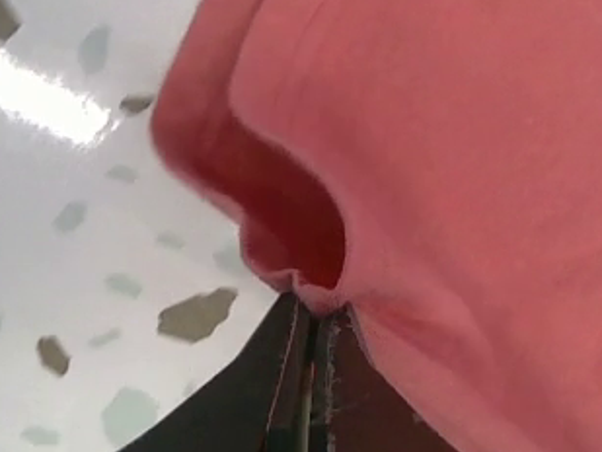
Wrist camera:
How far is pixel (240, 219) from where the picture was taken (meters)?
0.225
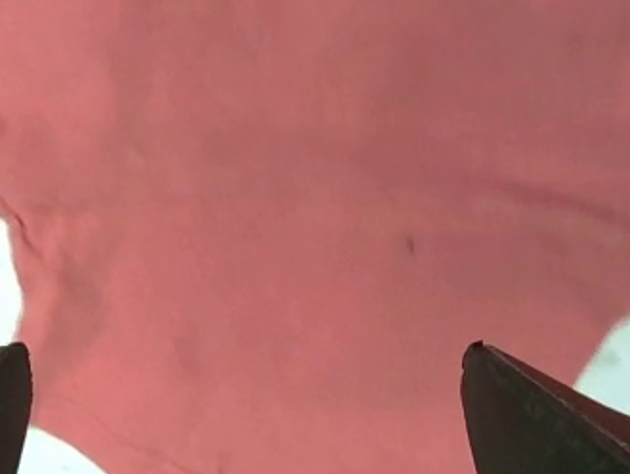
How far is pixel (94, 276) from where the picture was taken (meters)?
0.270
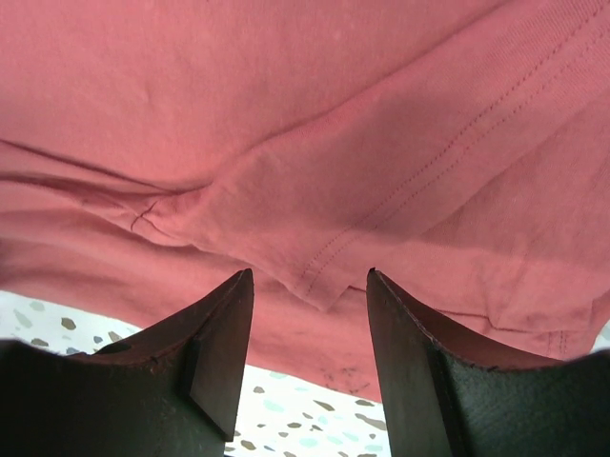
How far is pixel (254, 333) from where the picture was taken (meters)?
0.235
